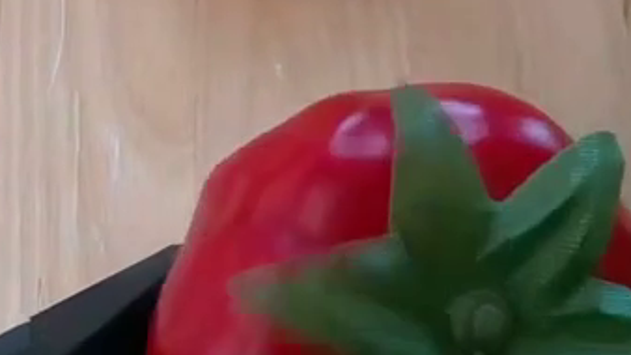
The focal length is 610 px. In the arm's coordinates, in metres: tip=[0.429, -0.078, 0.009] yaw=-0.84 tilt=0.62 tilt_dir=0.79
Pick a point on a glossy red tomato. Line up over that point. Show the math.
Glossy red tomato: pixel (350, 247)
Where the gripper would land: (391, 283)
Gap right in the picture: about -0.006 m
Gap up in the picture: about -0.001 m
Picture right, in the arm's axes = (cos(yaw), sin(yaw)) = (cos(-0.84), sin(-0.84)) = (0.667, -0.745)
Picture up, in the arm's axes = (-sin(yaw), cos(yaw)) = (0.745, 0.667)
Move = gap right * picture right + gap up * picture up = -0.006 * (0.667, -0.745) + (-0.001) * (0.745, 0.667) = (-0.005, 0.004) m
Goal = tip + move = (0.429, -0.078) + (-0.005, 0.004) = (0.424, -0.074) m
Distance to move = sqrt((-0.005)^2 + 0.004^2) = 0.006 m
Lined up before the move (within 0.02 m)? 0.006 < 0.02, so yes
